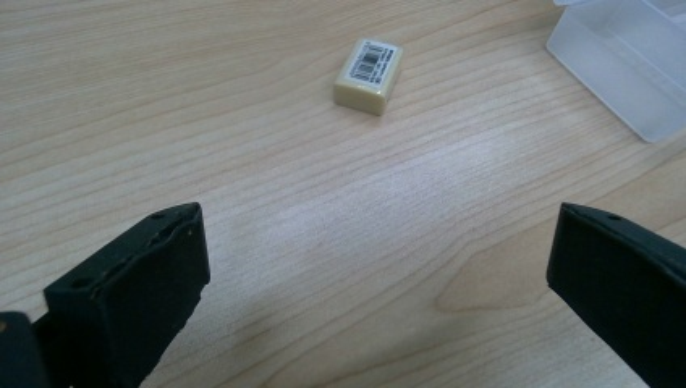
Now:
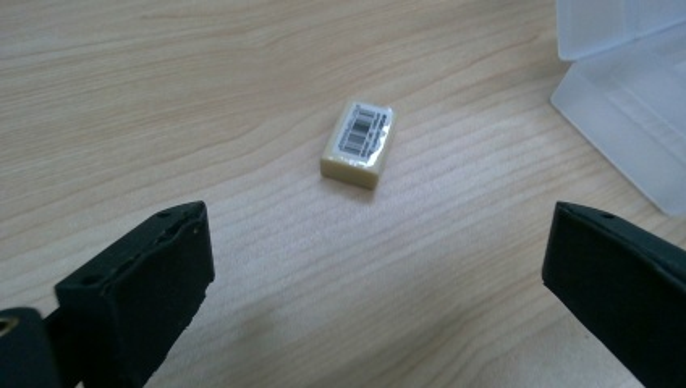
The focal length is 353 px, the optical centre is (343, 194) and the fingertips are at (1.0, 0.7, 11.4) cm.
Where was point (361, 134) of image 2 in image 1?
[370, 65]
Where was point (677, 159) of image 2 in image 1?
[667, 96]
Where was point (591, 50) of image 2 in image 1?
out of view
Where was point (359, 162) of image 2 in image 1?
[368, 87]
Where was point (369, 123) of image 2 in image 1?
[378, 56]
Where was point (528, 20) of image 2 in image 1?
out of view
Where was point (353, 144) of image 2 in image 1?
[363, 72]
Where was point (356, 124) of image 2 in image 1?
[366, 56]
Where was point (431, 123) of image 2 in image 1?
[434, 64]
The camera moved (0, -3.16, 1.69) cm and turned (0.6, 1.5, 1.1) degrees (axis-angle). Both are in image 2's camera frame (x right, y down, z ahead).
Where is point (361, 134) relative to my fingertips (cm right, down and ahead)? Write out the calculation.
In image 1: (370, 65)
Lens distortion: small
Corrected for the turn = (370, 65) rotated by (-0.6, -1.5, -1.1) degrees = (358, 69)
Disparity in y = 69 − 134 = -65 px
Pixels from centre = 69 − 194 = -125 px
Depth = (focal length × move down − pixels from centre × move ahead) ÷ disparity = (353 × (-3.16) − (-125) × 1.69) ÷ (-65) = (-1115.48 − (-211.25)) ÷ (-65) = -904.23 ÷ (-65) = 13.9 cm
Right of the camera = (x − centre x) × depth ÷ focal length = (361 − 343) × 13.9 ÷ 353 = 0.7 cm
Down from the camera = (y − centre y) × depth ÷ focal length = (134 − 194) × 13.9 ÷ 353 = -2.4 cm
From the fingertips = (right, down, depth) − fingertips = (0.7, -2.4, 13.9) − (1.0, 0.7, 11.4) = (-0.3, -3.1, 2.5) cm
Would the fingertips close on that exact spot? no
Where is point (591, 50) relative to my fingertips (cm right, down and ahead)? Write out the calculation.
In image 1: out of view, so can't triangulate
Depth by eye ≈ 15.3 cm
Right of the camera ≈ 10.9 cm
Down from the camera ≈ -6.3 cm
From the fingertips = (right, down, depth) − fingertips = (10.9, -6.3, 15.3) − (1.0, 0.7, 11.4) = (9.9, -7.0, 3.9) cm
Would the fingertips close on that exact spot? no
